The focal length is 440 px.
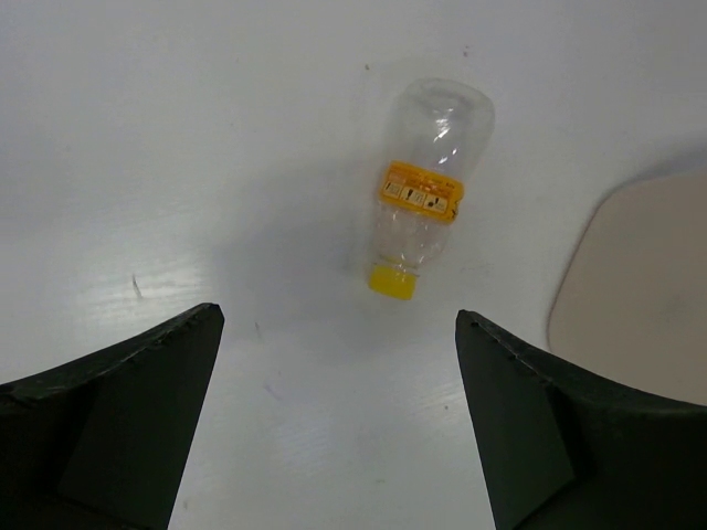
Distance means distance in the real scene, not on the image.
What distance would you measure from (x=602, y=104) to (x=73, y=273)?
42.9 cm

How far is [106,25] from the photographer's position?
278 mm

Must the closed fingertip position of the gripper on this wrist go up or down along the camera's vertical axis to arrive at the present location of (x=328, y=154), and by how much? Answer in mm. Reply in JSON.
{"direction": "up", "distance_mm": 100}

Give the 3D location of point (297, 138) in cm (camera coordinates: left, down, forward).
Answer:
(4.0, -9.3, 30.9)

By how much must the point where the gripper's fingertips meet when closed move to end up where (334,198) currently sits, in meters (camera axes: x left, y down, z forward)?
(0.008, -0.068, 0.168)

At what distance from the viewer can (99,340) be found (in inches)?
11.24

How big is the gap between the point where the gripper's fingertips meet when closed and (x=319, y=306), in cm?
17.0

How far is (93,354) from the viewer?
0.098m

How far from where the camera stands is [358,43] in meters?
0.316

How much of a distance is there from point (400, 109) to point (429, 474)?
286mm

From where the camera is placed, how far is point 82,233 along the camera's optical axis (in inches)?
11.03

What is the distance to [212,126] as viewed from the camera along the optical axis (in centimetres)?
29.6

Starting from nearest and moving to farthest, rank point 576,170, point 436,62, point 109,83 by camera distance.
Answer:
point 109,83 < point 436,62 < point 576,170

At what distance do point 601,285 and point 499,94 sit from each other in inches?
6.60

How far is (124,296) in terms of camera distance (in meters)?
0.288

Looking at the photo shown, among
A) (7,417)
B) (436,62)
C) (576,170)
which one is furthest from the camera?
(576,170)

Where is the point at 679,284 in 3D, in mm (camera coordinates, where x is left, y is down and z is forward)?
(-196, 9, 258)

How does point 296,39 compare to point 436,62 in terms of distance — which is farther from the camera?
point 436,62

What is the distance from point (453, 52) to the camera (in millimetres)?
333

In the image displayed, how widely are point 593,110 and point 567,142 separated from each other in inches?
1.52

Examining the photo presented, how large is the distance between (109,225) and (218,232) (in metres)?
0.069

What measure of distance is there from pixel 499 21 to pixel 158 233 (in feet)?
1.003

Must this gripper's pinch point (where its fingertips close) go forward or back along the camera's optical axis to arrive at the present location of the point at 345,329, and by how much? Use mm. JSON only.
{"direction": "forward", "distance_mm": 174}

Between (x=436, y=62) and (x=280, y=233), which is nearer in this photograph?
(x=280, y=233)

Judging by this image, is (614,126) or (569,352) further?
(614,126)

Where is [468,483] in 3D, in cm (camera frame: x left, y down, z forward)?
(-9.5, 17.6, 35.4)

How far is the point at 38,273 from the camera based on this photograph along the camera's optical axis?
0.903 ft
